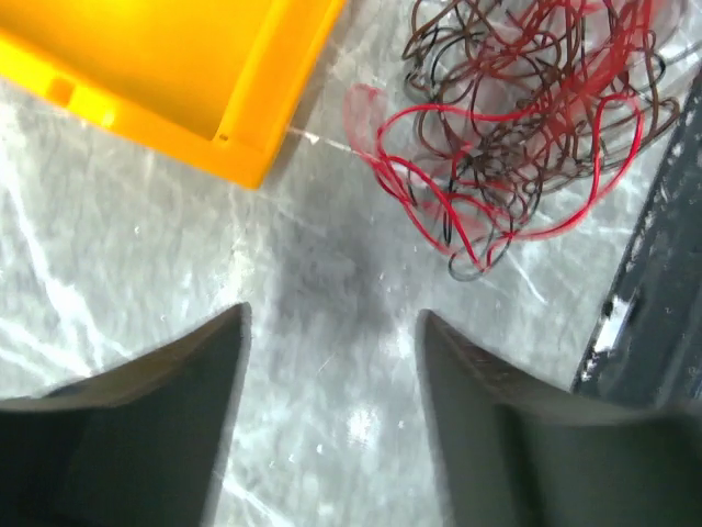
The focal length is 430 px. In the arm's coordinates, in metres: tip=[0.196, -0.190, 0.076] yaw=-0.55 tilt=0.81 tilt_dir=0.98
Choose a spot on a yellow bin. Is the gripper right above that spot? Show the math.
Yellow bin: at (195, 79)
Where the gripper would land: (332, 291)
Gap right in the picture ≈ -0.065 m
Gap up in the picture ≈ 0.100 m
Picture right, in the arm's axes = (cos(yaw), sin(yaw)) = (cos(-0.55), sin(-0.55)) = (0.853, -0.523)
Picture up, in the arm's axes = (-sin(yaw), cos(yaw)) = (0.523, 0.853)
Move = gap right × picture right + gap up × picture up = -0.065 × (0.853, -0.523) + 0.100 × (0.523, 0.853) = (-0.003, 0.119) m
New position = tip + move = (0.196, -0.190) + (-0.003, 0.119) = (0.193, -0.071) m
Length of the move = √((-0.003)² + 0.119²) = 0.119 m
Lined up (within 0.02 m)? 0.119 ≥ 0.02, so no
